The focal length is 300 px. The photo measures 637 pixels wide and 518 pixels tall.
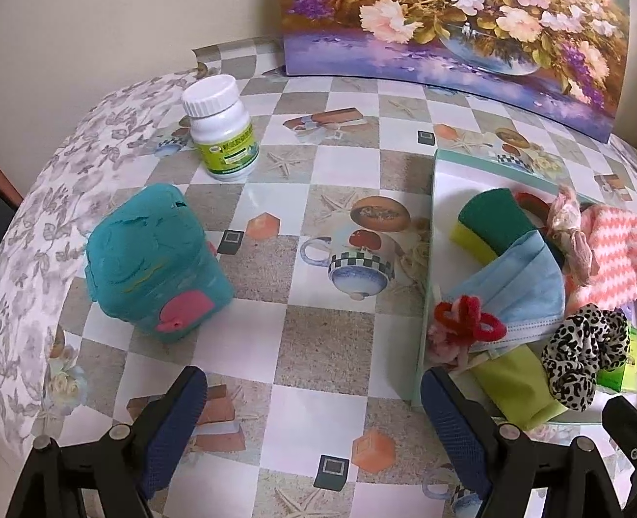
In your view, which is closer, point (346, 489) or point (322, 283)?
point (346, 489)

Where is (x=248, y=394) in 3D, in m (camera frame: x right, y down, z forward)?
(-0.050, 0.095, 0.193)

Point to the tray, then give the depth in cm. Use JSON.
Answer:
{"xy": [450, 259], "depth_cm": 23.2}

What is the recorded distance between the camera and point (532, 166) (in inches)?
11.53

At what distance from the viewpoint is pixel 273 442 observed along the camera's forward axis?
0.573ft

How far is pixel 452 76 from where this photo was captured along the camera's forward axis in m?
0.36

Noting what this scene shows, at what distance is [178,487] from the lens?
0.15 meters

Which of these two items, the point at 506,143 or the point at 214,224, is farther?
the point at 506,143

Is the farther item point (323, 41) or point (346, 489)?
point (323, 41)

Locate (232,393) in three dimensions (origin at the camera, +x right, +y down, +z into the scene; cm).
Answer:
(-6.1, 9.5, 19.3)

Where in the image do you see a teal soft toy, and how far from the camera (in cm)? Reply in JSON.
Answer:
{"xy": [155, 264], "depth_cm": 15.0}

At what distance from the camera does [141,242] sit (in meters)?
0.16

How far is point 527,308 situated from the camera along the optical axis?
0.17 m

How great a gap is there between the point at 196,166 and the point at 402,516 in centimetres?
38.4

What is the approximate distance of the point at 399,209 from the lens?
0.869 ft

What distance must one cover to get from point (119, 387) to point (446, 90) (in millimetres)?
543

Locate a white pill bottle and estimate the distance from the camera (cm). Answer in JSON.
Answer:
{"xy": [222, 128], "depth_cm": 23.8}

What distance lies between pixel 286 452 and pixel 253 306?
0.369 ft

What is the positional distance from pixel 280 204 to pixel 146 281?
0.15m

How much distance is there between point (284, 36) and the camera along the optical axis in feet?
1.18
